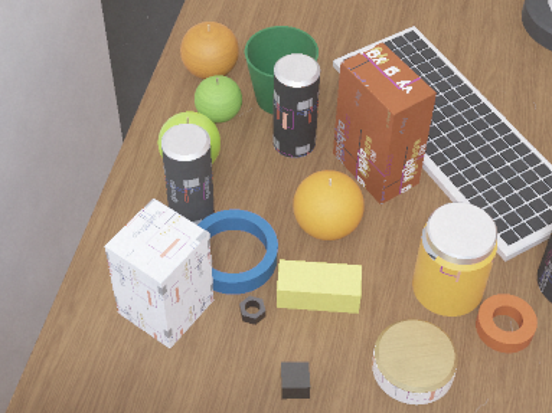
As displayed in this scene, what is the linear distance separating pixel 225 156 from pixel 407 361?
35.8 cm

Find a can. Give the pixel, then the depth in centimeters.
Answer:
(188, 171), 111.0 centimeters

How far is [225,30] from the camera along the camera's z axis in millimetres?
1308

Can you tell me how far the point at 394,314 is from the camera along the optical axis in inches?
44.72

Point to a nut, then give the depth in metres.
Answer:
(250, 304), 1.134 metres

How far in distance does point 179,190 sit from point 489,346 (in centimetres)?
37.2

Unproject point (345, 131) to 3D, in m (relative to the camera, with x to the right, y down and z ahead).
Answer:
(0.081, -0.088, 1.215)

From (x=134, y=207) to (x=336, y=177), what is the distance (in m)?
0.244

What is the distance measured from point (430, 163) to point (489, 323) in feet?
0.742

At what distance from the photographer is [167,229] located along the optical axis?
104.2cm

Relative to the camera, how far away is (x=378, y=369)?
1.063 m

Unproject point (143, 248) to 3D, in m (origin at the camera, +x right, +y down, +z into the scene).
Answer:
(-0.132, 0.041, 1.028)

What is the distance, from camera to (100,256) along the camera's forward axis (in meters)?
1.176

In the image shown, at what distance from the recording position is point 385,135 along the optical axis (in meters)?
1.136

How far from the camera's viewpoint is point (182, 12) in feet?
4.669

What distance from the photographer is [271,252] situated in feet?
3.785
